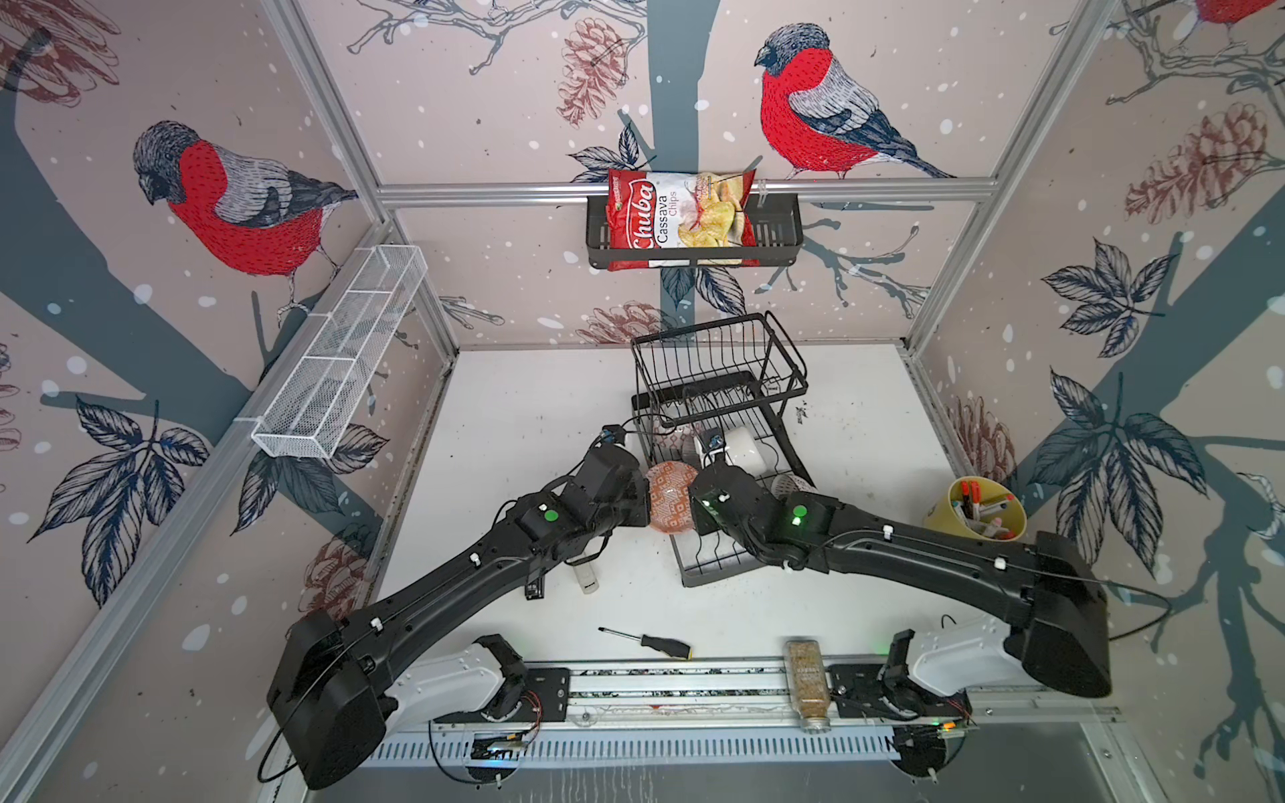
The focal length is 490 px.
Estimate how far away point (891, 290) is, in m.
1.16
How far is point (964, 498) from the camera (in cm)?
83.5
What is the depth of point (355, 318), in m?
0.85
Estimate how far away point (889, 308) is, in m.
1.20
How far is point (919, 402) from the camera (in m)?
1.13
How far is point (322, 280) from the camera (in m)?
0.84
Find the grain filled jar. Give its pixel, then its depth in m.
(806, 684), 0.713 m
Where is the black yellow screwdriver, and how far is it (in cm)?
(680, 650), 77.4 cm
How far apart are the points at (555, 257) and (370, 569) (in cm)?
73.2
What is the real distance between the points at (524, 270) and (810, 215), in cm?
63.7
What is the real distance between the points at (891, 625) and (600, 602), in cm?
48.9
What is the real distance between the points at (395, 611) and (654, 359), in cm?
57.0
